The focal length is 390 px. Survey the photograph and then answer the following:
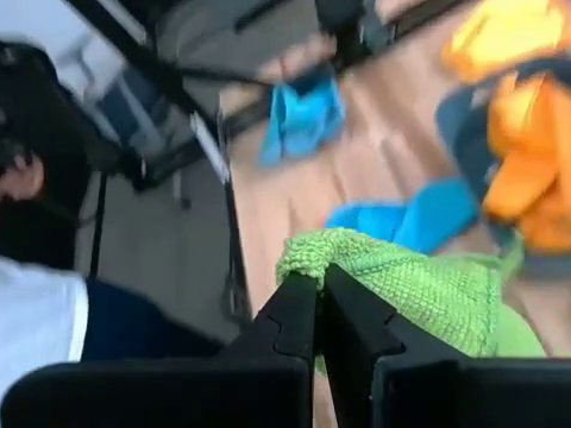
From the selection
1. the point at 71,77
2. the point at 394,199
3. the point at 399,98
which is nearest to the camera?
the point at 394,199

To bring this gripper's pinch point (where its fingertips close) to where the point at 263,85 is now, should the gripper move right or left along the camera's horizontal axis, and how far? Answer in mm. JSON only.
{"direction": "left", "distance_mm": 60}

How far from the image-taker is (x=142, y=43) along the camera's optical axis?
0.703 m

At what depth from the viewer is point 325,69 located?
0.855 meters

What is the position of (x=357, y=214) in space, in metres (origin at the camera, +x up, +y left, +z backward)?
(-0.001, -0.122, -0.655)

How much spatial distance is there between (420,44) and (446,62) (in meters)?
0.085

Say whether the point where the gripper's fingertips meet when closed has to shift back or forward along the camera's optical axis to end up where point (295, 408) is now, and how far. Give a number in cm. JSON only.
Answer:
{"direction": "back", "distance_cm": 7.3}

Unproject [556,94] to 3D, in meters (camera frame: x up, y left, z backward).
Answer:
(0.156, -0.352, -0.498)

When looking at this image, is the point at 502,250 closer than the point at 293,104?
Yes

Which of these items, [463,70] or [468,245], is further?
[463,70]

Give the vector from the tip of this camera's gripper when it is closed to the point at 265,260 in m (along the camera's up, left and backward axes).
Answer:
(-0.070, 0.047, -0.623)

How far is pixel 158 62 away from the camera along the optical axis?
0.742m

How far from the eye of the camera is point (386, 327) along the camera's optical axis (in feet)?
0.225

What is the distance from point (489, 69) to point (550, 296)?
39.7cm

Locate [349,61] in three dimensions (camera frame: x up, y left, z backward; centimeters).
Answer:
(33.7, -14.0, -85.0)

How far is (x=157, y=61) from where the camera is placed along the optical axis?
73.9 centimetres

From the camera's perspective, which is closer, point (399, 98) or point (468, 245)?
point (468, 245)

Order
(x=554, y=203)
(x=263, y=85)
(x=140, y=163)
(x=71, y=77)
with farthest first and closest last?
1. (x=71, y=77)
2. (x=140, y=163)
3. (x=263, y=85)
4. (x=554, y=203)

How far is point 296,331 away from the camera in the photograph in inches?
2.65

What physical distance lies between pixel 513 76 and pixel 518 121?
70 millimetres

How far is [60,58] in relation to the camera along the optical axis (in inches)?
88.64

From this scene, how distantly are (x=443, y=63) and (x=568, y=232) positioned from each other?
1.333 ft

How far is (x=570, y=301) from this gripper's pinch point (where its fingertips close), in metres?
0.504

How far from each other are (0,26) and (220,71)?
234.1 cm

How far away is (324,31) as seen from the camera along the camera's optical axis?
0.742 m

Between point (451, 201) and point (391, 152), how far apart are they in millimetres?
162

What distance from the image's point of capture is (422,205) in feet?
1.980
